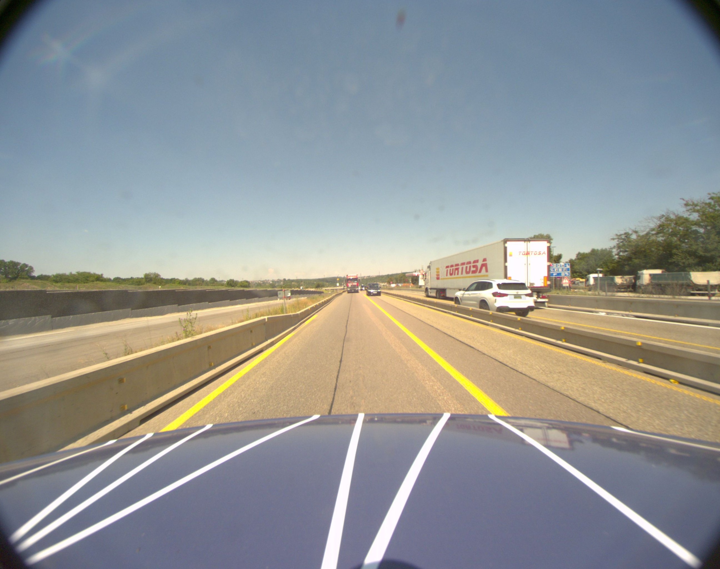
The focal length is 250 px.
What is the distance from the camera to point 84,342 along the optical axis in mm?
18732

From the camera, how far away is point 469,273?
18.5 metres

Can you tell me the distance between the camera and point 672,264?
37.7m

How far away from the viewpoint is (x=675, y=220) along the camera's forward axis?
123 ft

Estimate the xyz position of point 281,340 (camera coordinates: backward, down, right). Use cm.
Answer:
(-760, 159, -241)

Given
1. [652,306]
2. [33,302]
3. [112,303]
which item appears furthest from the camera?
[112,303]

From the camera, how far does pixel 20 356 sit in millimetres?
14672

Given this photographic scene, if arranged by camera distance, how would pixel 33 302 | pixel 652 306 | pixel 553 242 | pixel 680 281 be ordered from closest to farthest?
1. pixel 652 306
2. pixel 553 242
3. pixel 33 302
4. pixel 680 281

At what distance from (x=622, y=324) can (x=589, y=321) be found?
1.08 m

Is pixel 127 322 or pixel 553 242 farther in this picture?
pixel 127 322

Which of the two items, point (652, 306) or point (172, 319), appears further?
point (172, 319)

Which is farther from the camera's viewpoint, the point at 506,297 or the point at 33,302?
the point at 33,302

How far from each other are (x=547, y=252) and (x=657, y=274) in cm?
4232

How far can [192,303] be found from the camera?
53441mm

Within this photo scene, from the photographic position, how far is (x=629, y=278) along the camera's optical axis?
44.2 m

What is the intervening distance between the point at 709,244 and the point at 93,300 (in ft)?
274

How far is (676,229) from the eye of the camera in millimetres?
41760

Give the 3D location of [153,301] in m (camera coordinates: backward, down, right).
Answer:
(-43.63, 2.52, -35.94)

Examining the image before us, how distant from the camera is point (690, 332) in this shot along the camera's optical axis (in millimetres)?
8428

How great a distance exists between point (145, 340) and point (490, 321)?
22.1 m

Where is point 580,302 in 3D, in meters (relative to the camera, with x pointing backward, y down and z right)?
(-13.02, 0.77, 11.30)

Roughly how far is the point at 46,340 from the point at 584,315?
38.0 meters

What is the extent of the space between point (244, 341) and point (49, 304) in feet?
134
